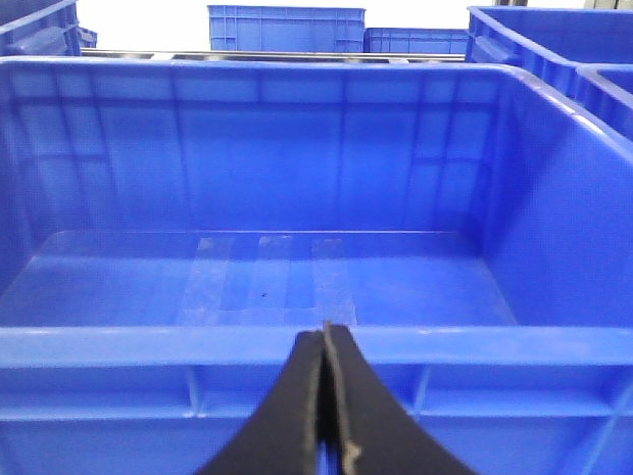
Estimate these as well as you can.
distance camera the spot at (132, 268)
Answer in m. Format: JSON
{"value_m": 0.401}
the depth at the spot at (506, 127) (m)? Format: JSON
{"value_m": 0.384}
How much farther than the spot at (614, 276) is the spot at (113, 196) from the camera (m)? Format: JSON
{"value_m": 0.163}
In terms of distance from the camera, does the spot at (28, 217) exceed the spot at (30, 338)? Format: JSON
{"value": true}
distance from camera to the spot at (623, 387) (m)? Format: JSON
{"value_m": 0.153}
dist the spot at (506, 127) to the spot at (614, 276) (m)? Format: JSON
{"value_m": 0.163}
